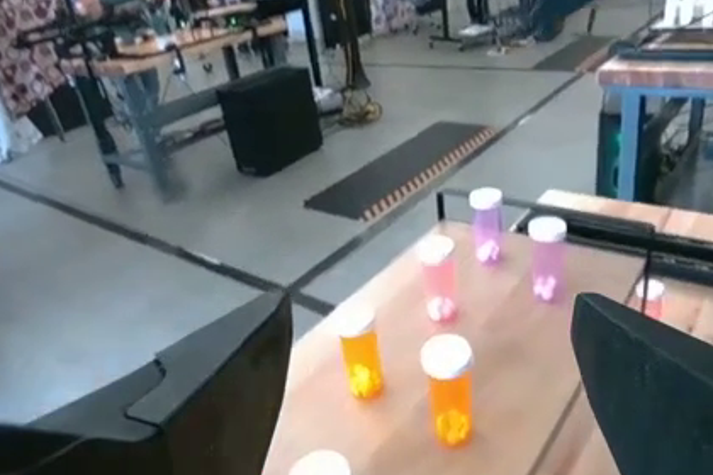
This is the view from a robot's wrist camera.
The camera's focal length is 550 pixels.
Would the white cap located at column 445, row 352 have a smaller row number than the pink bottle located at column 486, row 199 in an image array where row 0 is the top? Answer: no
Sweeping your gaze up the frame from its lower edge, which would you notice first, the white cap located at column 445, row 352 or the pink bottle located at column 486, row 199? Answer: the white cap
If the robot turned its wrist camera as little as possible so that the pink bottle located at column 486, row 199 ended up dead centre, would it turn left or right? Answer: right
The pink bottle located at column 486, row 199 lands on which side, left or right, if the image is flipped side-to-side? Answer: left
